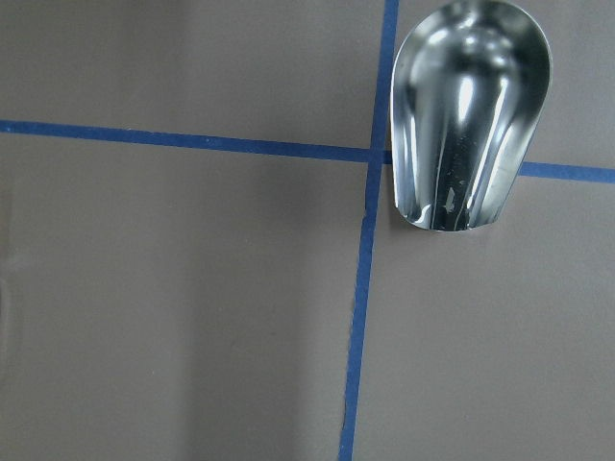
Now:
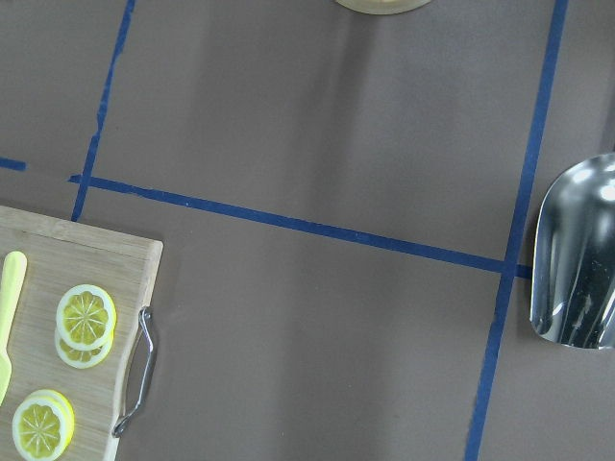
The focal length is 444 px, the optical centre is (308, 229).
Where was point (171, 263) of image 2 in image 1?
[1, 201]
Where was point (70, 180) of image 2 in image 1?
out of view
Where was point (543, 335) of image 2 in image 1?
[415, 223]
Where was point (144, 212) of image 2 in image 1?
out of view
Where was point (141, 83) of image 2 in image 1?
out of view
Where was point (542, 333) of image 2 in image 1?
[413, 221]
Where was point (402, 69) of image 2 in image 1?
out of view
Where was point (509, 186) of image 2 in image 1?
[368, 65]
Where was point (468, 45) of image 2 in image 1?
out of view
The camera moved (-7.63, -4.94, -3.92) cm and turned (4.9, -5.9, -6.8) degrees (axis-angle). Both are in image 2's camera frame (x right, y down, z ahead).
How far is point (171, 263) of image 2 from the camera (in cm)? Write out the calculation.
Same point in image 1: (1, 201)
Lens distortion: small
Without the rotation = (1, 201) rotated by (-4.9, 5.9, 6.8) degrees = (68, 208)
Shift in x = 68 - 171 = -103 px
Pixels from centre = 68 - 308 = -240 px
Depth = (focal length × move right - pixels from centre × move ahead) / shift = (444 × (-7.63) - (-240) × (-3.92)) / (-103) = (-3387.72 - 940.8) / (-103) = -4328.52 / (-103) = 42.0 cm
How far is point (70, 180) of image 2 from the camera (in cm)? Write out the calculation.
Same point in image 1: out of view, so can't triangulate
Depth by eye ≈ 44.5 cm
